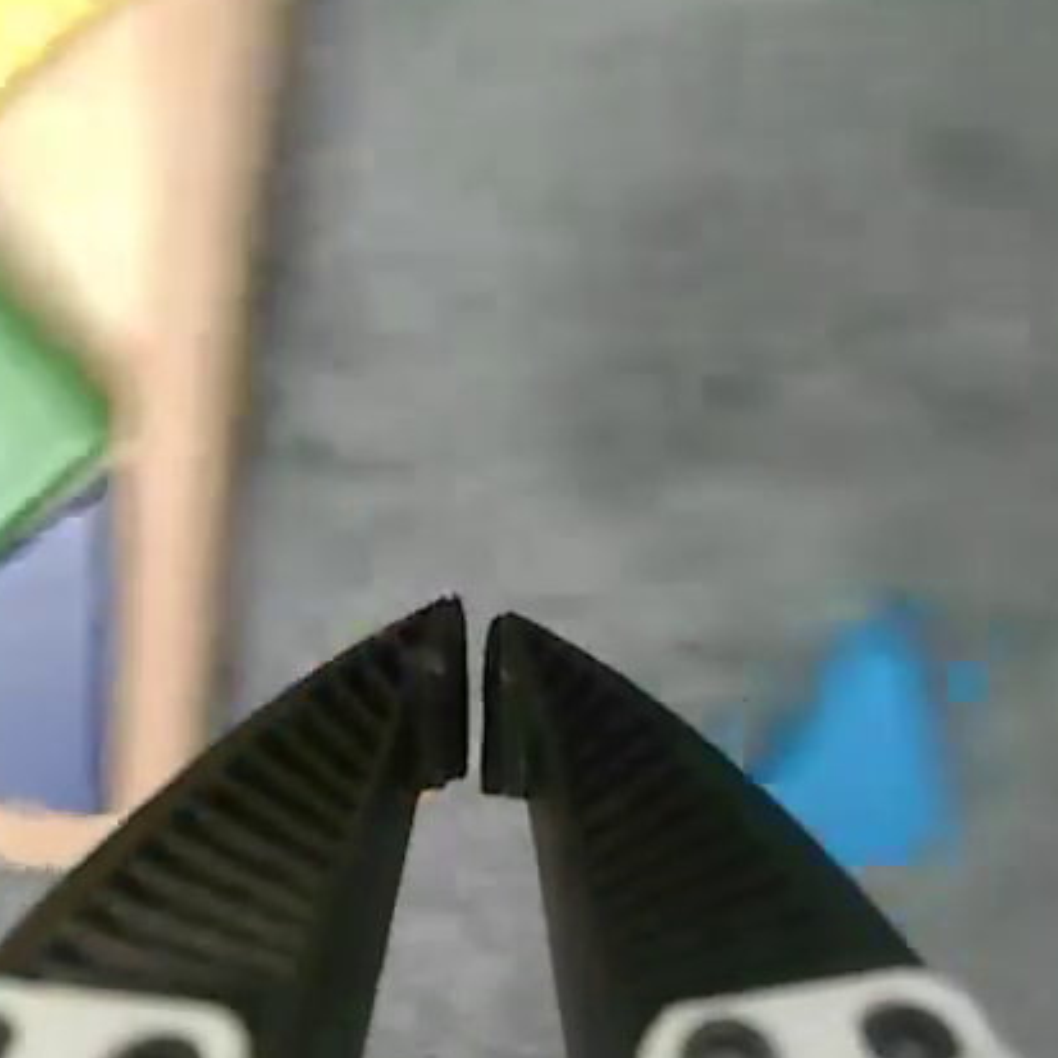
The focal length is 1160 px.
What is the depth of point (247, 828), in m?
0.093
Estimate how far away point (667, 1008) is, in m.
0.078
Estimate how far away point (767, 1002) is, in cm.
7.5
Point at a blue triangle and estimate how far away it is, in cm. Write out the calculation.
Position in the image: (859, 769)
Endpoints: (762, 761), (938, 728)
Size in pixels = √((938 − 762)² + (761 − 728)²) = 179 px
Real size ≈ 2.4 cm
Depth = focal length × real size ÷ size in pixels = 1160 × 2.4 ÷ 179 = 15.6 cm
